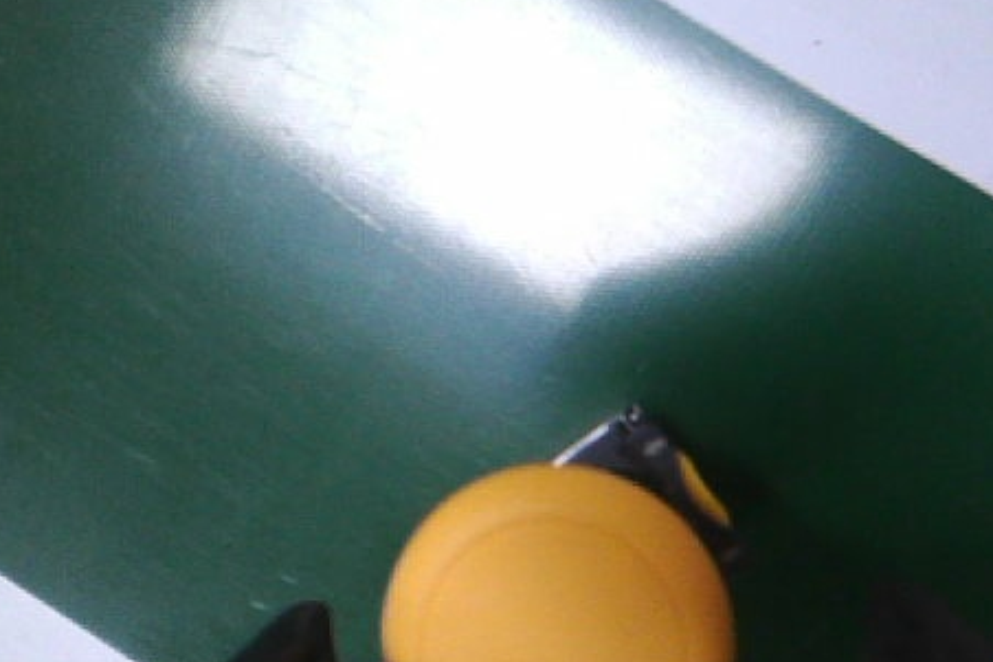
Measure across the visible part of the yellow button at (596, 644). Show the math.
True size: about 4.0 cm
Opposite edges: (383, 644), (732, 644)
Size in the image = 732 - 383 = 349 px
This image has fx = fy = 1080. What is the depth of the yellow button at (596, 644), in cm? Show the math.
Depth = focal length * true size / size in the image = 1080 * 4.0 / 349 = 12.4 cm
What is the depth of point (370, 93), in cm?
19.1
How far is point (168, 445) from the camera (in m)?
0.197
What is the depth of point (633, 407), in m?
0.189
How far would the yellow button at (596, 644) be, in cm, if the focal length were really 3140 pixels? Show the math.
Depth = focal length * true size / size in the image = 3140 * 4.0 / 349 = 36.0 cm
